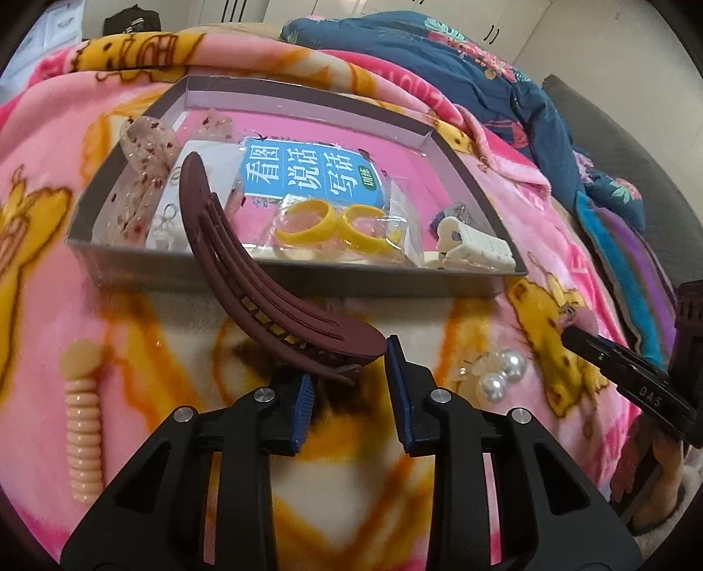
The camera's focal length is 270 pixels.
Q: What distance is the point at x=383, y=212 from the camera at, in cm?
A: 17 cm
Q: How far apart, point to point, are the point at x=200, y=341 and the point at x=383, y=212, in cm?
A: 13 cm
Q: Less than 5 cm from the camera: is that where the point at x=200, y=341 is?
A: No
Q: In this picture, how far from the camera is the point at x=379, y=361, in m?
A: 0.14 m
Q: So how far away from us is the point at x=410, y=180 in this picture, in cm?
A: 26 cm
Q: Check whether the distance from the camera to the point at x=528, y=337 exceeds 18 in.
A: No
